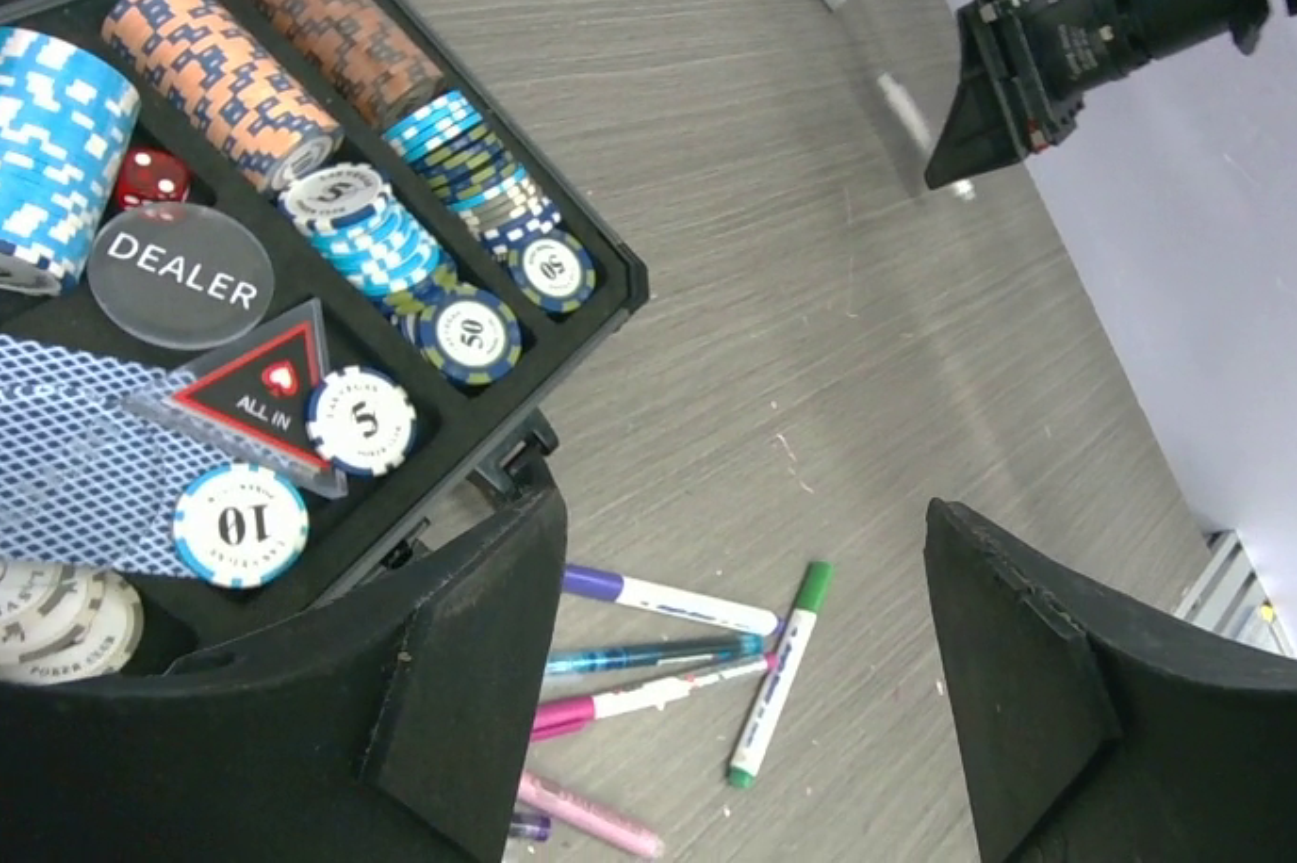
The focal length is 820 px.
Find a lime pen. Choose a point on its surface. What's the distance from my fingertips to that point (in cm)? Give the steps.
Where the fingertips would meet: at (742, 513), depth ≈ 14.9 cm
Lime pen: at (753, 745), depth ≈ 39.0 cm
Ahead = object depth − fingertip depth = 39.0 − 14.9 = 24.1 cm
Right of the fingertips ≈ 0.1 cm
Down from the fingertips ≈ 14.0 cm
Straight-line distance = √(ahead² + right² + down²) = √(24.1² + 0.1² + 14.0²) = 27.9 cm
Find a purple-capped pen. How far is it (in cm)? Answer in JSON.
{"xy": [587, 581], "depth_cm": 36.3}
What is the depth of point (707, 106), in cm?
49.8
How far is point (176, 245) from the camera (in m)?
0.262
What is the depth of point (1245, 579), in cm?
72.0
